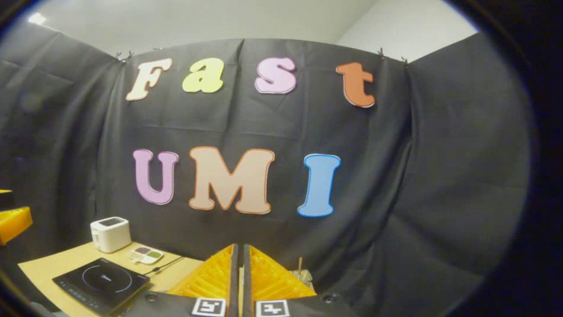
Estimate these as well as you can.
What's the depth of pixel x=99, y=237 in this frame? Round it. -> 49 centimeters
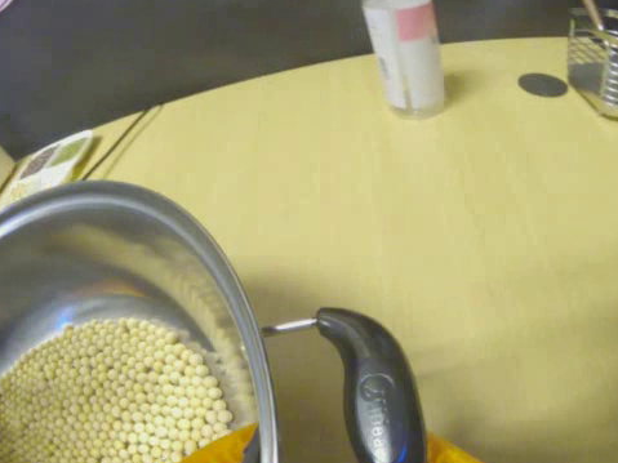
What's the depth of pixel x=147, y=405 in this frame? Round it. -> 19 centimeters
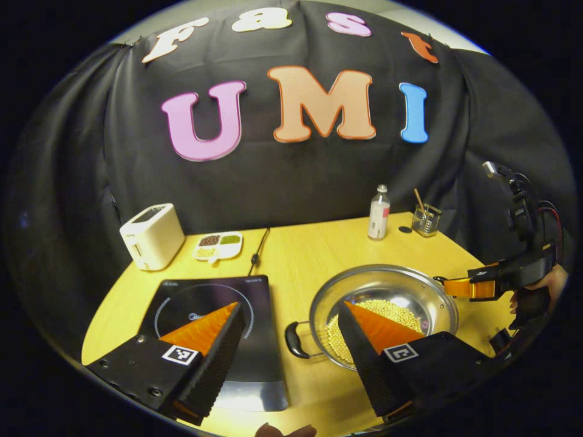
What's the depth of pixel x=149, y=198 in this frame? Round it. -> 62 centimeters
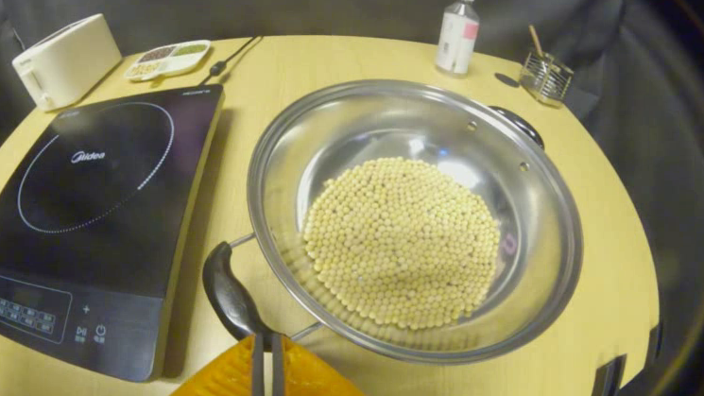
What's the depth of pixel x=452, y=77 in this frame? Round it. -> 50 centimeters
